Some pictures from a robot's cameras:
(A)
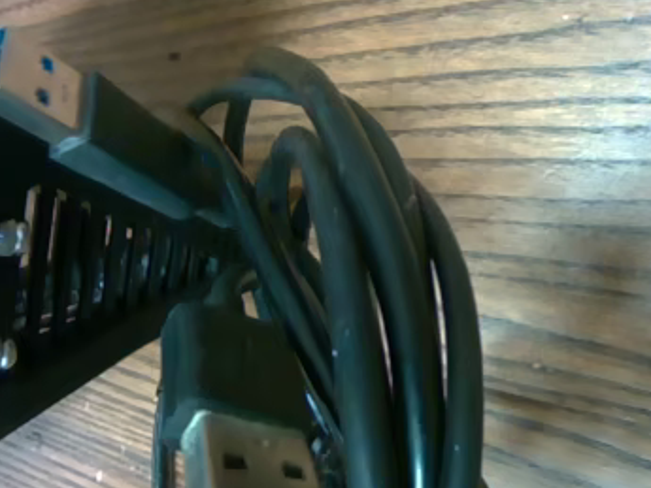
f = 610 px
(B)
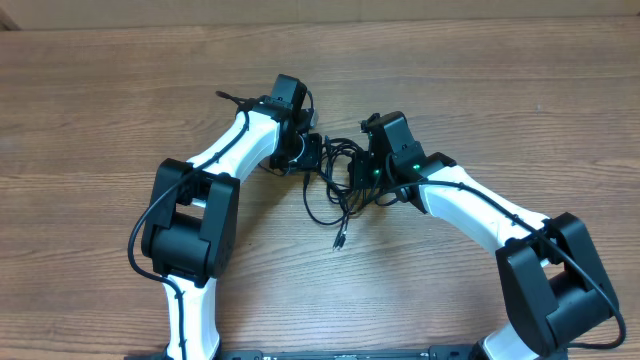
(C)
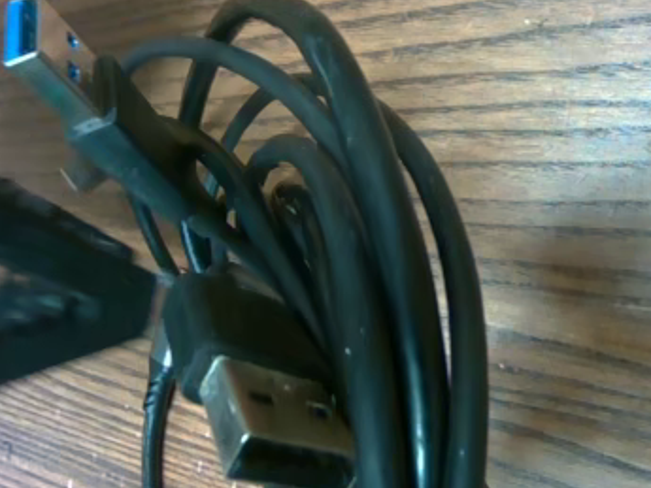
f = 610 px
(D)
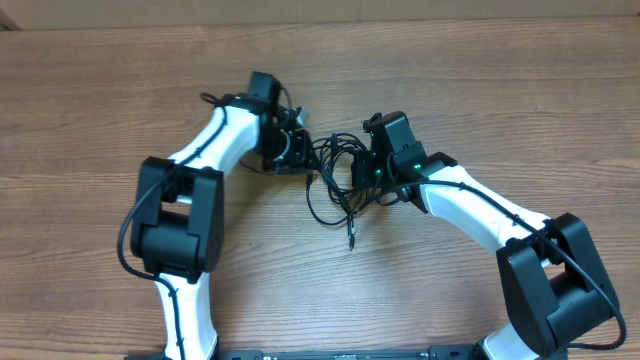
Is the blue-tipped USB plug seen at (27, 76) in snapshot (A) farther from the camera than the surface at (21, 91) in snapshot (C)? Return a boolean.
false
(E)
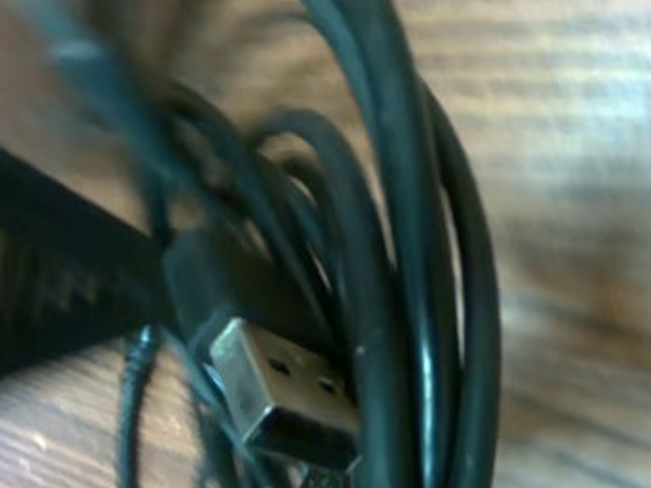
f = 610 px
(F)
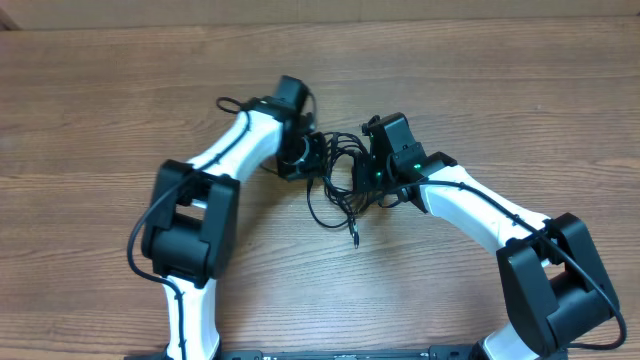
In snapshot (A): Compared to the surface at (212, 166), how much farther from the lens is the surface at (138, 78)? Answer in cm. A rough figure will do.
7 cm
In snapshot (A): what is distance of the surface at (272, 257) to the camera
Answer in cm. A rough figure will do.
12 cm
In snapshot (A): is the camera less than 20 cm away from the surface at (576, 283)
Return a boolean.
true
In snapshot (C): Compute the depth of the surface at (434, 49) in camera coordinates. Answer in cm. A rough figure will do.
15 cm
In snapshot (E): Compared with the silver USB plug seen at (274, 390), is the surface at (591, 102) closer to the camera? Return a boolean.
false
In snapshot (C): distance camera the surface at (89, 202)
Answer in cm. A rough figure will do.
21 cm
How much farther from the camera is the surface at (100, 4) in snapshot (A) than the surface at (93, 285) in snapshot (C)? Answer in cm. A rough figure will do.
8 cm
